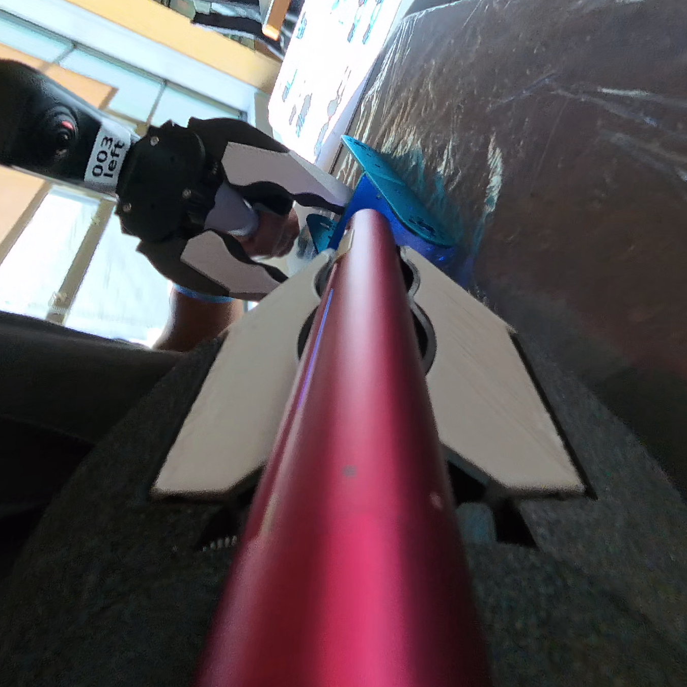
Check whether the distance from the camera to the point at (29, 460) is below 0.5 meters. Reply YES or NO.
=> YES
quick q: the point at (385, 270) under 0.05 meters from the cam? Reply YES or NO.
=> NO
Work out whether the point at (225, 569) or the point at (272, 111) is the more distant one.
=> the point at (272, 111)
